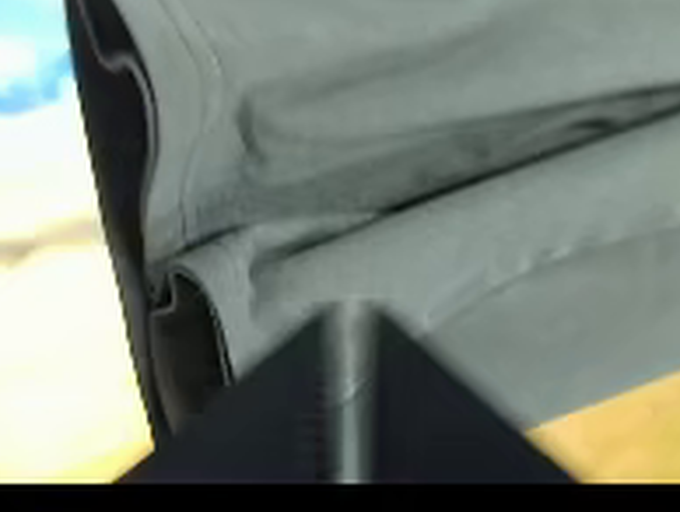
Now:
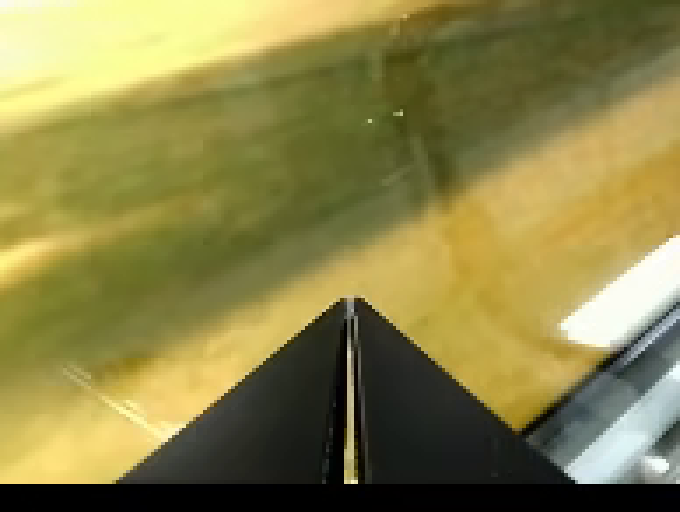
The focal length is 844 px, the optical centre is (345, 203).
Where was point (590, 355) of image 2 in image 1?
out of view
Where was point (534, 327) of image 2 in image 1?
out of view
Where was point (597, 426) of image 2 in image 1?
out of view
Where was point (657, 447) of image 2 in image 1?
out of view
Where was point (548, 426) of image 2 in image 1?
out of view
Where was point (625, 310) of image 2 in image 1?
out of view
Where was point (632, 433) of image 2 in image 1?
out of view
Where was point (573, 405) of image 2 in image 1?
out of view
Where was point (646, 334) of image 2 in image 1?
out of view
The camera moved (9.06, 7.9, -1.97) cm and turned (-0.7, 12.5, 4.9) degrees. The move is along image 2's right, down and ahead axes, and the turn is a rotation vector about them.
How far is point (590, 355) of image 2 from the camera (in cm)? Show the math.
Same point in image 1: out of view, so can't triangulate
Estimated depth ~ 60.5 cm
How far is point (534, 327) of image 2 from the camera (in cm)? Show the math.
Same point in image 1: out of view, so can't triangulate
Estimated depth ~ 55.8 cm
